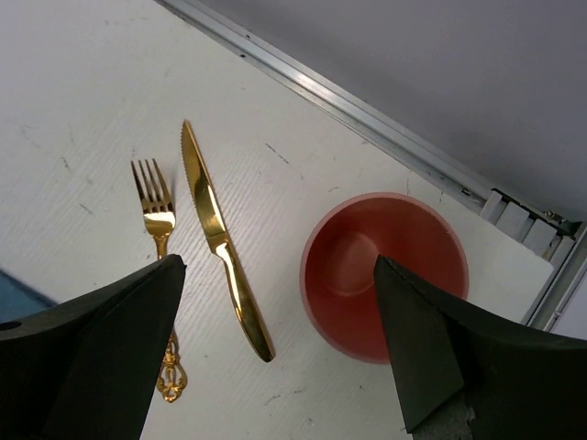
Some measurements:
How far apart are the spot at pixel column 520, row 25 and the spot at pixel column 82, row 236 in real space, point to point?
The distance of the spot at pixel column 520, row 25 from the spot at pixel column 82, row 236 is about 0.353 meters.
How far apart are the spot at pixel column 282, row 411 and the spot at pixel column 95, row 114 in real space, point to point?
The distance of the spot at pixel column 282, row 411 from the spot at pixel column 95, row 114 is about 0.308 meters.
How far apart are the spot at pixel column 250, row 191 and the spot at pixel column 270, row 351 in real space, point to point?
The distance of the spot at pixel column 250, row 191 from the spot at pixel column 270, row 351 is about 0.139 meters.
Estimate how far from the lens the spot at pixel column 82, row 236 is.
The camera's distance to the spot at pixel column 82, row 236 comes out to 0.312 meters.
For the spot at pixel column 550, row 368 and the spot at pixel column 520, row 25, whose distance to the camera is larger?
Of the spot at pixel column 550, row 368 and the spot at pixel column 520, row 25, the one with the larger depth is the spot at pixel column 520, row 25.
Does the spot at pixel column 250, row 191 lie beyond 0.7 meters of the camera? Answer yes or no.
No
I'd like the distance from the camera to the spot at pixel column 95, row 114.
From the lens, the spot at pixel column 95, row 114 is about 0.318 meters away.
